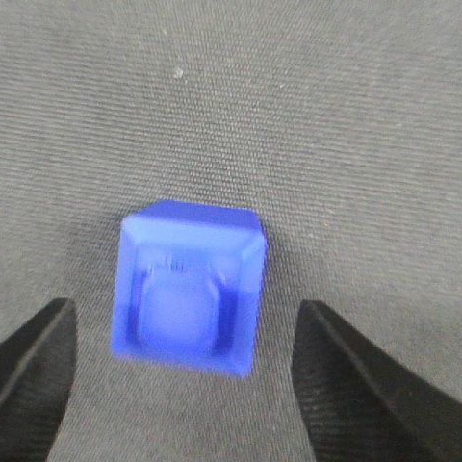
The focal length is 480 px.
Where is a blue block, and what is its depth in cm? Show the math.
Location: (192, 259)
Edge pixels: (117, 276), (259, 294)
Size in the image = √((259 − 117)² + (294 − 276)²) = 143 px
True size ≈ 4.5 cm
Distance = focal length × true size ÷ size in the image = 480 × 4.5 ÷ 143 = 15.1 cm
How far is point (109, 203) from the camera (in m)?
0.22
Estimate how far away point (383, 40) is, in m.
0.20
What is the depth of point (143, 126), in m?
0.22
